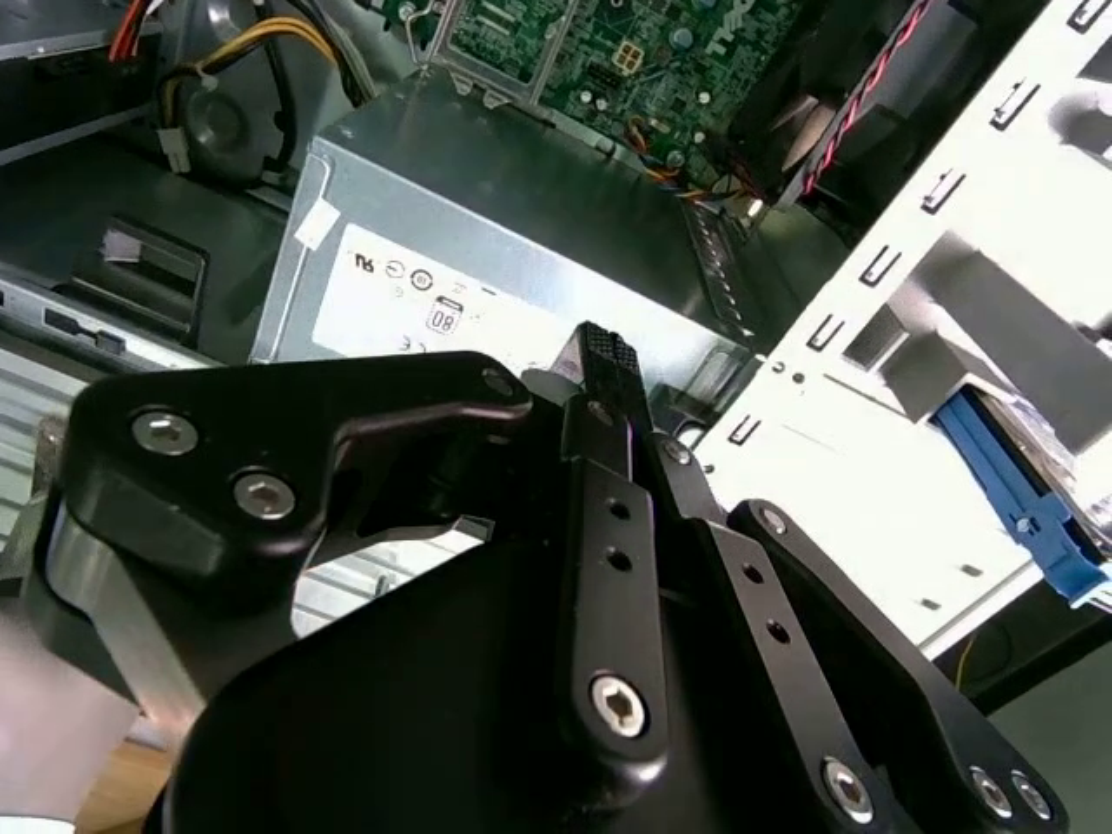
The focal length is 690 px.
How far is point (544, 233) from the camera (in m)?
0.203
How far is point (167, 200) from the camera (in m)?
0.309
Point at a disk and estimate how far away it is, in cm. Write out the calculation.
Location: (1025, 496)
Edges: (998, 515), (1038, 484)
Apparent span = sqrt((1038 - 998)^2 + (515 - 484)^2) = 51 px
Physical span: about 2.0 cm
Depth = focal length * physical span / apparent span = 690 * 2.0 / 51 = 27.1 cm
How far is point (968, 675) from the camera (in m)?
1.764
